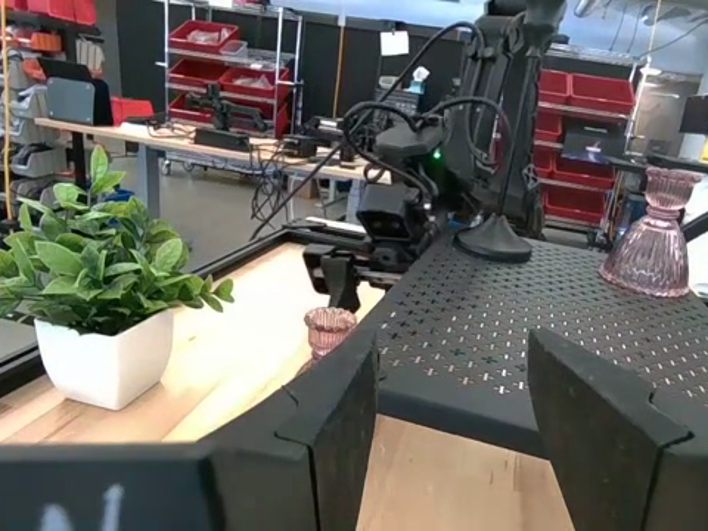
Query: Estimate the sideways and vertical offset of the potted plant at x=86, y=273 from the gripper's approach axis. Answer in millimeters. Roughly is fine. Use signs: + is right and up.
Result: (-215, -48)
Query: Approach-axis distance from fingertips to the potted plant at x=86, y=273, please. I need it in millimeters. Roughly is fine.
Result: 181
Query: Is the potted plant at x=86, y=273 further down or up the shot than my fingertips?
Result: up
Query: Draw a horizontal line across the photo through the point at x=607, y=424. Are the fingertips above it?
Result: yes
